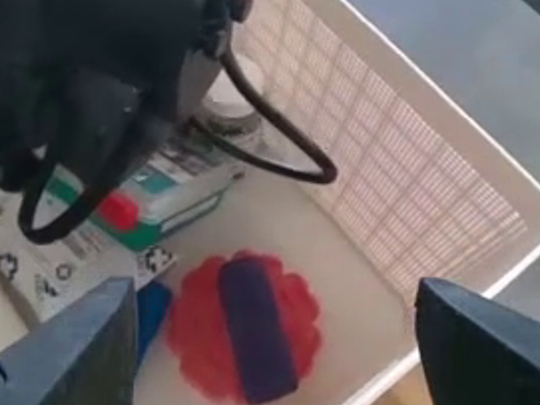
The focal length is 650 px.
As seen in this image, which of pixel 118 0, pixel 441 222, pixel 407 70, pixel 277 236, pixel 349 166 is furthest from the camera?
pixel 277 236

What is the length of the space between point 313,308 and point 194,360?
104 mm

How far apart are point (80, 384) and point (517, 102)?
73.65 inches

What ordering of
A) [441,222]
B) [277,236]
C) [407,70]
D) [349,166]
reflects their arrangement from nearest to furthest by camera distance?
[407,70], [441,222], [349,166], [277,236]

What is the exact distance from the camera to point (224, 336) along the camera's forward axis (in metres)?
0.507

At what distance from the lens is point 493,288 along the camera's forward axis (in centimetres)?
35.9

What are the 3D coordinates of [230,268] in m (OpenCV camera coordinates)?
(-0.032, 0.051, 0.511)

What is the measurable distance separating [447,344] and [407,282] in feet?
1.489

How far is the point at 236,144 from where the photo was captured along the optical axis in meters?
0.536

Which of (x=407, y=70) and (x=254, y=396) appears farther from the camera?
(x=254, y=396)

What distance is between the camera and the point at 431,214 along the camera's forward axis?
18.42 inches

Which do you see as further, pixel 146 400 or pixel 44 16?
pixel 146 400

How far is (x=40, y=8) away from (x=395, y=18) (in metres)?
1.730

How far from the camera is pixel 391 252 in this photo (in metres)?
0.538

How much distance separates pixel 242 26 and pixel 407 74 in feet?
0.584

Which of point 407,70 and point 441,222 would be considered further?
point 441,222

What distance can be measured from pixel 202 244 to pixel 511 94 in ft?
4.807

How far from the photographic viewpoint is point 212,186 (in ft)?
1.783

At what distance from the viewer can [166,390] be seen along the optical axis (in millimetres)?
508

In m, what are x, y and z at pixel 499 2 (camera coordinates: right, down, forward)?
(0.674, -0.590, 1.956)

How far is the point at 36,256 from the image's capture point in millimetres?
504

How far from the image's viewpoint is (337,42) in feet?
1.485

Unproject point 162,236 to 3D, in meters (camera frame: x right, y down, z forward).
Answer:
(-0.088, 0.027, 0.527)
